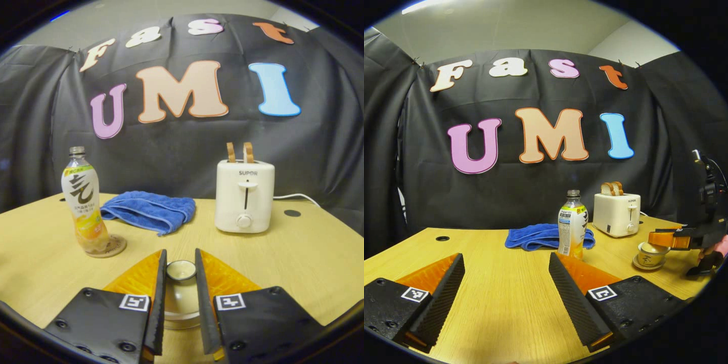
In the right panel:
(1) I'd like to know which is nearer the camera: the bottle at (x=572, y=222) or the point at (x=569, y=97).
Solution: bottle at (x=572, y=222)
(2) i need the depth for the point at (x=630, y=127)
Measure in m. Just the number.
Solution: 0.822
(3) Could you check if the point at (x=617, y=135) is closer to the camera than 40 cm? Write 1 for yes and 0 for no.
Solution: 0
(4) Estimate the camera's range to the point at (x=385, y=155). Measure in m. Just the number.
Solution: 0.483
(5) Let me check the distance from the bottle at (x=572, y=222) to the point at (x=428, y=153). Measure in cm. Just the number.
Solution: 72.1
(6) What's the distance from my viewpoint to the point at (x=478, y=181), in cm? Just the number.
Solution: 67.1
